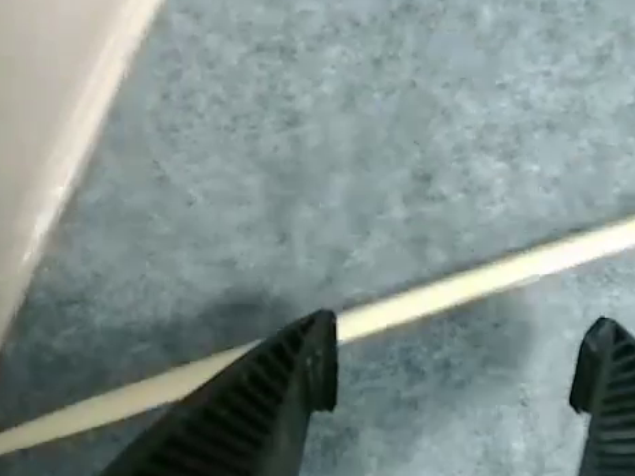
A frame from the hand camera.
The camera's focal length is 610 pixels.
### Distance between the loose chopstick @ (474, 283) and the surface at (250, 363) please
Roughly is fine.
5 centimetres.

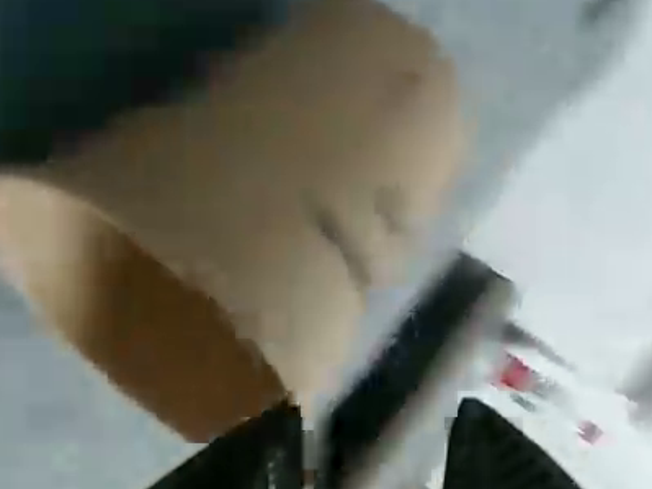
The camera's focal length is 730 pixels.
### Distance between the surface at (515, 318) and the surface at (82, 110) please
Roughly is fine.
93 centimetres.

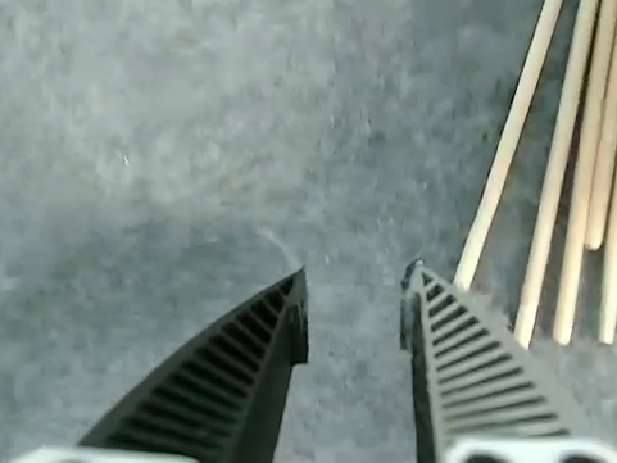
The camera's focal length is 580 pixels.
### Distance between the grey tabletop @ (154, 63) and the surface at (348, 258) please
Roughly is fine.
11 centimetres.

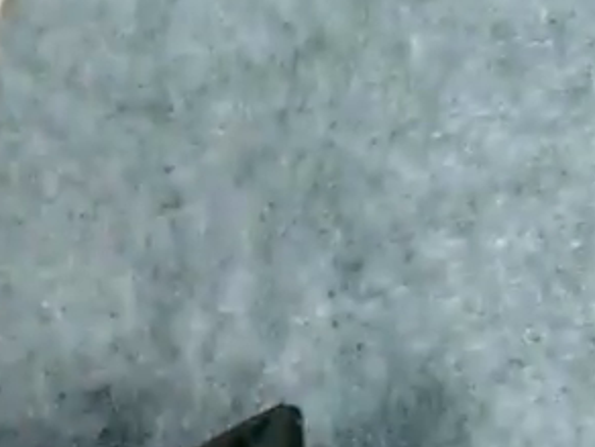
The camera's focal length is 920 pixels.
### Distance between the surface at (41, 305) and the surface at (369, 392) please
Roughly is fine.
6 centimetres.

